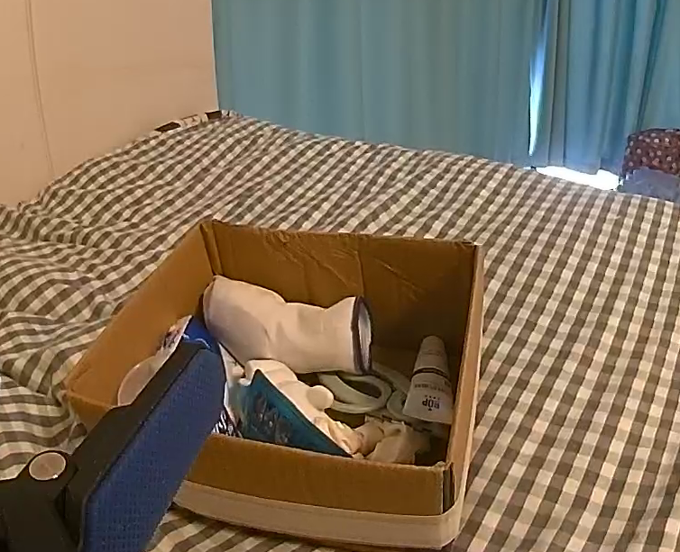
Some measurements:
Check whether the small white bottle lies at a greater depth than point <638, 254>. Answer yes or no. (Use "None" if it's out of view.) no
Work out how far the blue packet near <269, 412> is from the camera's viewpoint. (in inches)
(Use "None" if it's out of view.) Roughly 13.4 in.
Give the pixel coordinates of the open cardboard box. (Use "None" if it's out of view.) <313, 471>
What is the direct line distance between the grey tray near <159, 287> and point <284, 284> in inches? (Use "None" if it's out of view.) None
